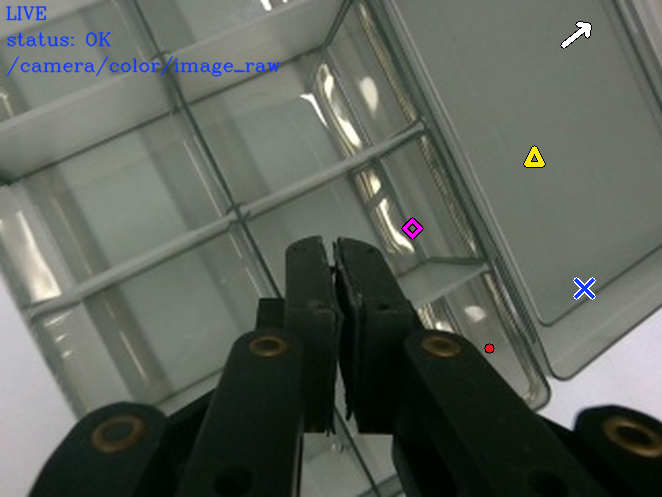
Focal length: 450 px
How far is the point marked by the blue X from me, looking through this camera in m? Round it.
About 0.19 m.
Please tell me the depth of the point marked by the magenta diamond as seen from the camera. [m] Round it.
About 0.18 m.
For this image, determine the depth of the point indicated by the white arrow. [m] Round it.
About 0.20 m.
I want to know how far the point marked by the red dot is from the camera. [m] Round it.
About 0.19 m.
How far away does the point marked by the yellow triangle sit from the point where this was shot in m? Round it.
About 0.19 m.
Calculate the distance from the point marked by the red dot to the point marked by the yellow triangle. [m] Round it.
About 0.08 m.
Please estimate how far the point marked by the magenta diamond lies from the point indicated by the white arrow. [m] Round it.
About 0.12 m.
